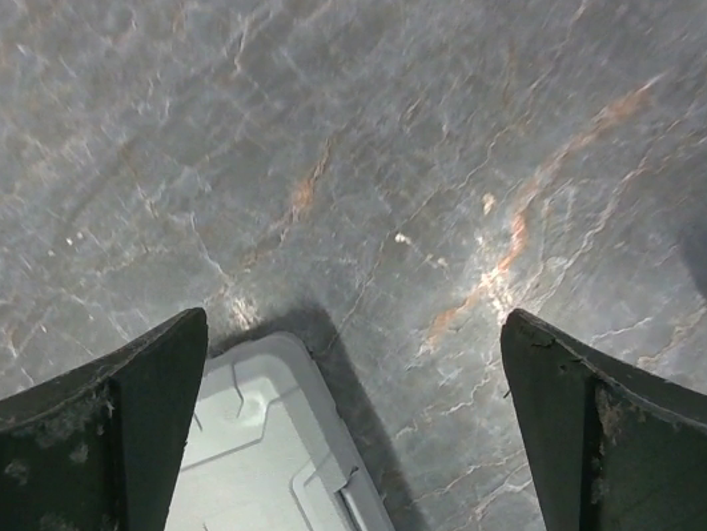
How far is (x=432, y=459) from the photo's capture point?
29.3 cm

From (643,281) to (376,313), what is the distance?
0.457 ft

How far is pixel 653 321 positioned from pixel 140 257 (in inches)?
10.90

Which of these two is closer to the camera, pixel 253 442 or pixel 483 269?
pixel 253 442

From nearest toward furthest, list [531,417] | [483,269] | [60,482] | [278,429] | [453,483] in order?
1. [60,482]
2. [531,417]
3. [278,429]
4. [483,269]
5. [453,483]

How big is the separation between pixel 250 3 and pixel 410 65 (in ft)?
0.285

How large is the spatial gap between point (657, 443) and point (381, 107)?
0.219 metres

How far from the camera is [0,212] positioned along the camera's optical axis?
0.964ft

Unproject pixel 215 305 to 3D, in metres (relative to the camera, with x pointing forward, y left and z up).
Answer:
(0.290, 0.077, -0.022)

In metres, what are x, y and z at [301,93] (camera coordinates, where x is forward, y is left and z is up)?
(0.266, 0.027, 0.088)

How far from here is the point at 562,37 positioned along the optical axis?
24.9 centimetres

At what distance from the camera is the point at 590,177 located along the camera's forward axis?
25.9 centimetres

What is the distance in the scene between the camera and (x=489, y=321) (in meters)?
0.277

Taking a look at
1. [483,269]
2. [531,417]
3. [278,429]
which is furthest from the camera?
[483,269]

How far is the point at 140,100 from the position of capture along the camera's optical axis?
0.275 meters

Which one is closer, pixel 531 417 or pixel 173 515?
pixel 531 417

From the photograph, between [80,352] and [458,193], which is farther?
[80,352]

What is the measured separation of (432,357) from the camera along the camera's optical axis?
0.929 feet

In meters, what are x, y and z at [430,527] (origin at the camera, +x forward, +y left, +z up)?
(0.301, -0.045, -0.151)

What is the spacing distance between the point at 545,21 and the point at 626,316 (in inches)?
6.06

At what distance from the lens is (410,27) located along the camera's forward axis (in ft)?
0.838

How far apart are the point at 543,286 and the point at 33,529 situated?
0.809 feet

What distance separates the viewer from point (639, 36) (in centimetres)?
24.6
